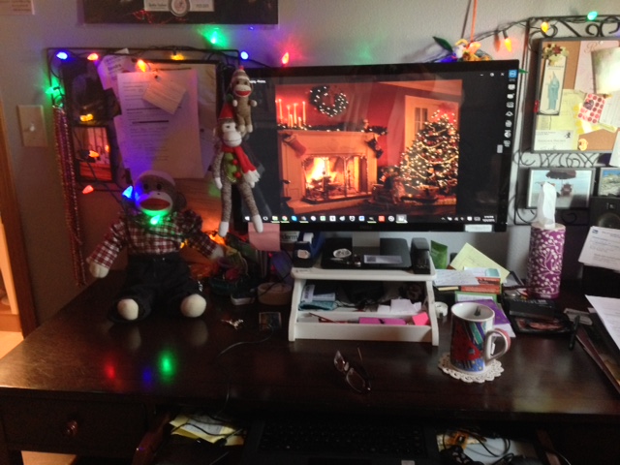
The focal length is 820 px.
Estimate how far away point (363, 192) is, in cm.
168.3
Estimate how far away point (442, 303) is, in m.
1.696
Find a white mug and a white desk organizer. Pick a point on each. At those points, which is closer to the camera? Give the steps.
White mug: pixel (475, 337), depth ≈ 146.7 cm
White desk organizer: pixel (347, 313), depth ≈ 162.3 cm
Depths: 146.7 < 162.3
Closer to the camera: white mug
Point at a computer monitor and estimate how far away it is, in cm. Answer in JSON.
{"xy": [384, 145], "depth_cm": 165.5}
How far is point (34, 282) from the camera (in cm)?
201.1
